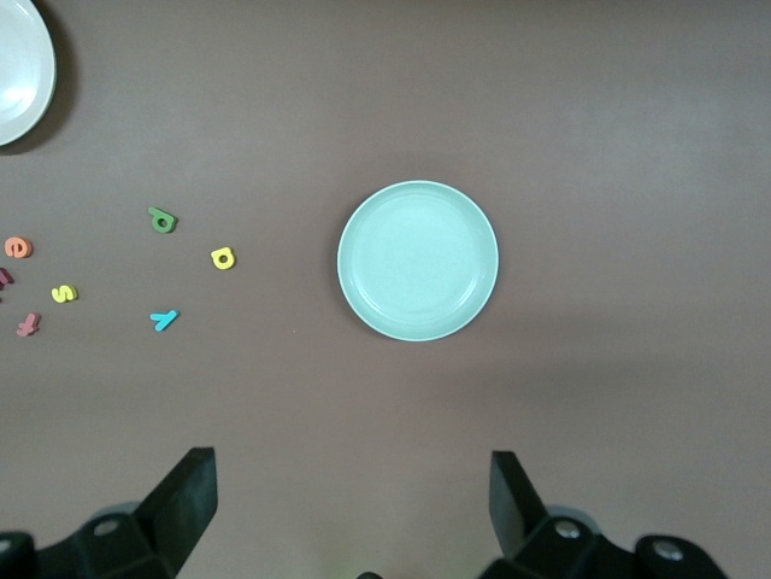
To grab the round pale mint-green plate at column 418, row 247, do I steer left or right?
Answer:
Right, judging by the image.
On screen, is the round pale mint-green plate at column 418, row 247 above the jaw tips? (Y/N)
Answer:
Y.
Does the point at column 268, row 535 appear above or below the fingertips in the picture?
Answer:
In the picture, the point at column 268, row 535 is below the fingertips.
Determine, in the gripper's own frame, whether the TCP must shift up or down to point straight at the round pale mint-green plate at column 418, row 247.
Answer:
You'd move up.
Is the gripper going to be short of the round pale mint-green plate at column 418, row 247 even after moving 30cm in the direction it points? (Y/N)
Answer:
Y.
